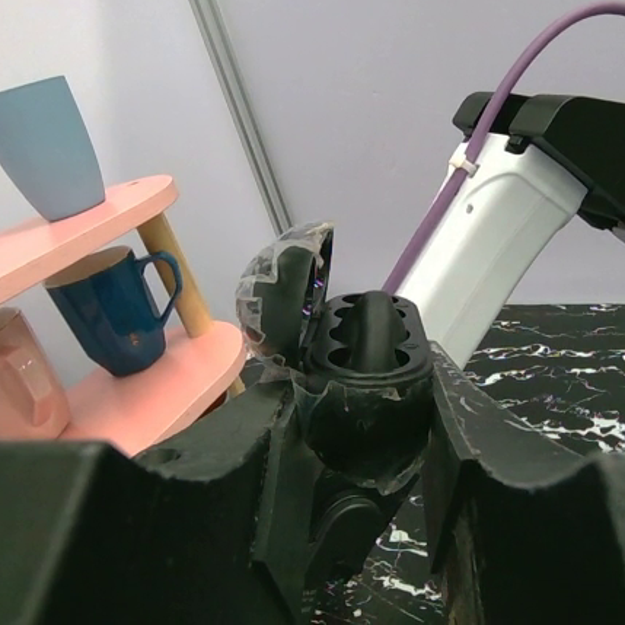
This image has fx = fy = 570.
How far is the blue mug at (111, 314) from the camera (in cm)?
50.5
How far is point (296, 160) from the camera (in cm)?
99.7
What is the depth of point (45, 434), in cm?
46.6
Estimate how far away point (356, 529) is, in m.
0.288
